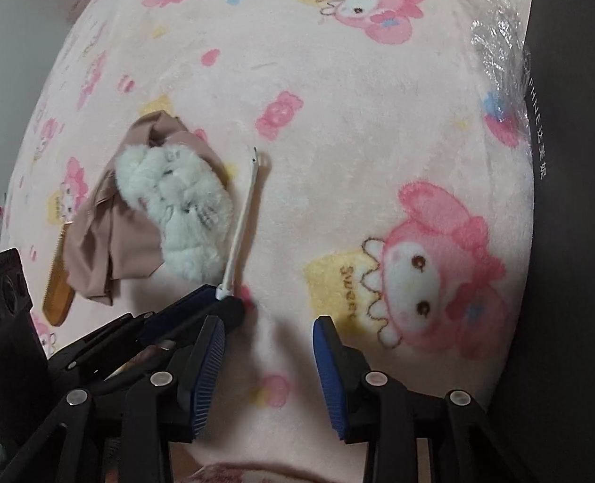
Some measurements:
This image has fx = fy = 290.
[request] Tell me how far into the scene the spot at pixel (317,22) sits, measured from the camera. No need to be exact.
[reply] Approximately 16 centimetres.
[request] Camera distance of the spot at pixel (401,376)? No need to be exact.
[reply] Roughly 12 centimetres from the viewpoint.
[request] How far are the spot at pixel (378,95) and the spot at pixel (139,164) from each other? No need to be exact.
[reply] 15 centimetres
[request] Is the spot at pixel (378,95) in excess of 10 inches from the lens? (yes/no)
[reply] No
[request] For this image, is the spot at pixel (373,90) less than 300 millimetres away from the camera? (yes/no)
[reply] Yes
